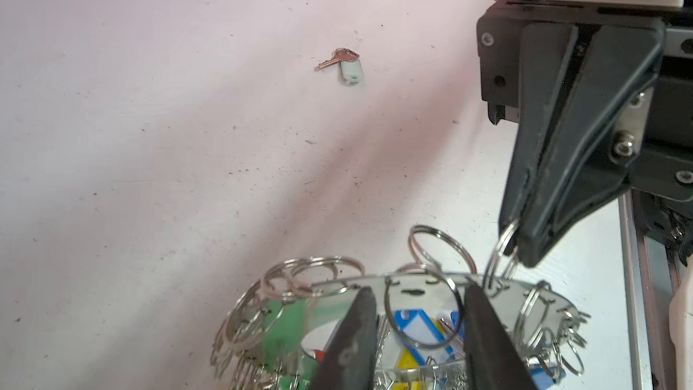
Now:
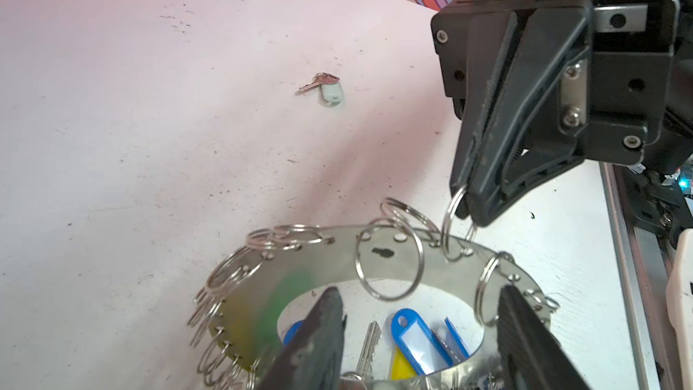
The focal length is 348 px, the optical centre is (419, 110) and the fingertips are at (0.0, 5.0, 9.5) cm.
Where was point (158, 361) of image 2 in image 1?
[181, 337]
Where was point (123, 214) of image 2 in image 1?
[145, 186]
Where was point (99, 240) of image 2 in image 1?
[123, 212]
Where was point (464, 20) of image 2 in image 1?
[516, 27]
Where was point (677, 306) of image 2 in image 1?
[681, 325]
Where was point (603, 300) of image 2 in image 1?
[607, 309]
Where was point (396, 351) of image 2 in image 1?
[402, 345]
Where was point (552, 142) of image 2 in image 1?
[599, 170]
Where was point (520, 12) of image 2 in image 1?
[583, 26]
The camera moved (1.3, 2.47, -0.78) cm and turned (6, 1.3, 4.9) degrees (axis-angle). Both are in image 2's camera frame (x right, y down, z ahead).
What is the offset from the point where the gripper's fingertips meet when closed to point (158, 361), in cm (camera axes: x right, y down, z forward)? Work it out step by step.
Same point in image 1: (181, 337)
Lens distortion: small
Without the rotation = (181, 337) rotated by (-6, -1.3, -4.9) degrees = (173, 420)
Parallax in y = 420 - 361 = 59 px
Pixels from centre = 420 - 110 = 310 px
Depth = (focal length × move down - pixels from centre × move ahead) / parallax = (348 × 2.47 - 310 × (-0.78)) / 59 = (859.56 - (-241.8)) / 59 = 1101.36 / 59 = 18.7 cm
Right of the camera ≈ -14.1 cm
Down from the camera ≈ 12.7 cm
From the fingertips = (right, down, depth) - fingertips = (-14.1, 12.7, 18.7) - (0.0, 5.0, 9.5) = (-14.1, 7.7, 9.2) cm
Would the fingertips close on that exact spot? no
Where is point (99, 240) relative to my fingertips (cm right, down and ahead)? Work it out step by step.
Same point in image 1: (123, 212)
Lens distortion: small
Without the rotation = (123, 212) rotated by (-6, -1.3, -4.9) degrees = (108, 283)
Parallax in y = 283 - 240 = 43 px
Pixels from centre = 283 - 110 = 173 px
Depth = (focal length × move down - pixels from centre × move ahead) / parallax = (348 × 2.47 - 173 × (-0.78)) / 43 = (859.56 - (-134.94)) / 43 = 994.5 / 43 = 23.1 cm
Right of the camera ≈ -21.4 cm
Down from the camera ≈ 8.1 cm
From the fingertips = (right, down, depth) - fingertips = (-21.4, 8.1, 23.1) - (0.0, 5.0, 9.5) = (-21.4, 3.1, 13.6) cm
Would the fingertips close on that exact spot? no
